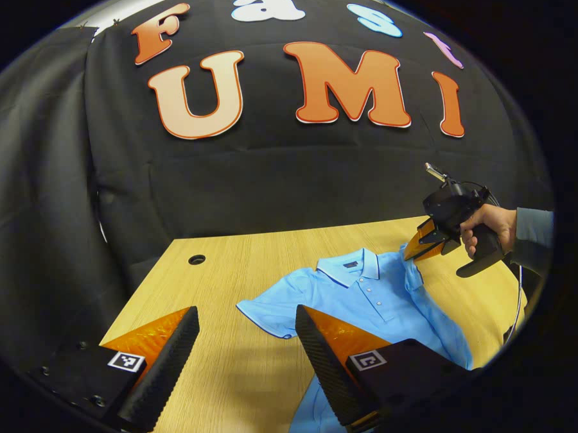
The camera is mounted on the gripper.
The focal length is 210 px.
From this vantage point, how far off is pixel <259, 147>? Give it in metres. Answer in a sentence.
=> Pixel <259, 147> sits about 0.585 m away.
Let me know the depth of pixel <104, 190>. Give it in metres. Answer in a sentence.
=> The depth is 0.496 m.
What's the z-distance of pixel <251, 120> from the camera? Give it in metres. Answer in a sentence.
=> I'd estimate 0.539 m.
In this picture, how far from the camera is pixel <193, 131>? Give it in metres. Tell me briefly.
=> Looks like 0.537 m.
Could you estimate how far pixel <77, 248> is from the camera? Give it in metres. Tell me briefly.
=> Looks like 0.373 m.
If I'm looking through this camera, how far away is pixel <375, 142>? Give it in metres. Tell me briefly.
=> Depth: 0.594 m.
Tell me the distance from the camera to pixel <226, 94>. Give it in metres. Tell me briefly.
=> 0.487 m or so.
